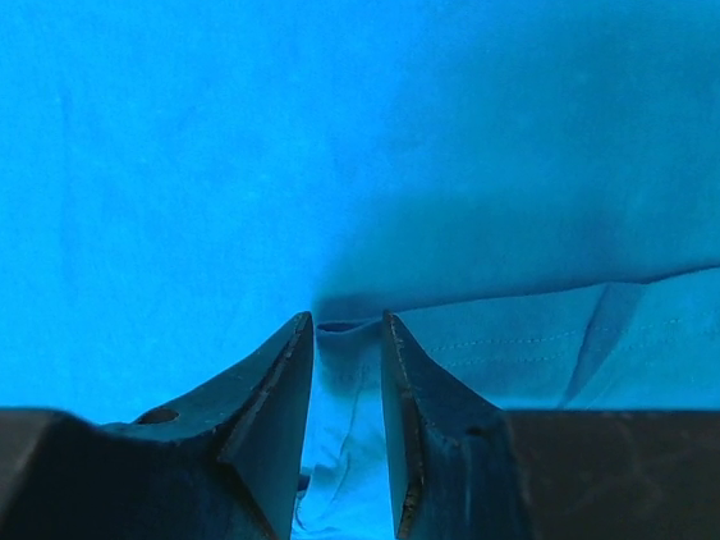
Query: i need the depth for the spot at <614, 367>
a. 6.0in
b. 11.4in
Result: a. 6.0in
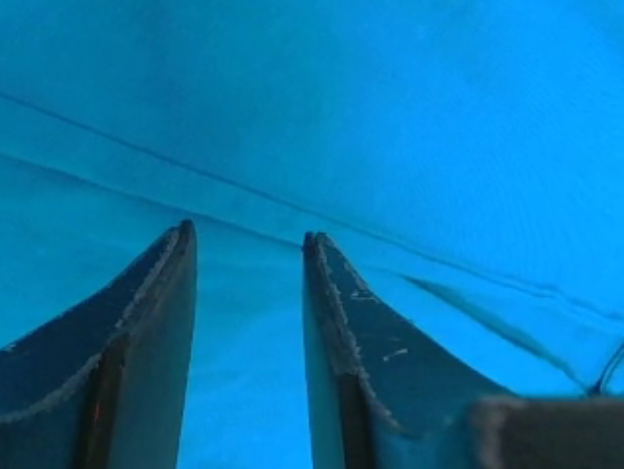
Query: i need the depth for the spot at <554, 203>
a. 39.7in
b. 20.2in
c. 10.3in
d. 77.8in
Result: c. 10.3in
